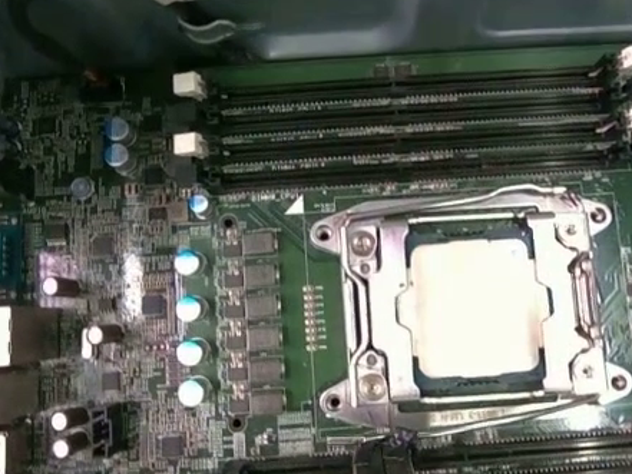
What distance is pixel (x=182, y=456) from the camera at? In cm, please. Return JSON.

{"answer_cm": 18.8}

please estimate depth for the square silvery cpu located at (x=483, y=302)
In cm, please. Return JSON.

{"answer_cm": 18.2}

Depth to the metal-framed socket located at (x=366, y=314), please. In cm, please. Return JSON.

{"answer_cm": 18.6}

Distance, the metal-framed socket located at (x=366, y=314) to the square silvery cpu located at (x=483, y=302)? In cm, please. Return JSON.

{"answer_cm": 3.8}

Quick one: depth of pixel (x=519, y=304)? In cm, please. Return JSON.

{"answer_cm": 18.1}

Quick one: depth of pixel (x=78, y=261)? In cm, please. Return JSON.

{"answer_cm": 19.8}

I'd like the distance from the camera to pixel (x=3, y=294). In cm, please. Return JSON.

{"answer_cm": 19.3}

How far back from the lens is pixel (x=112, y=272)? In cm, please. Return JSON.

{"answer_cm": 19.7}

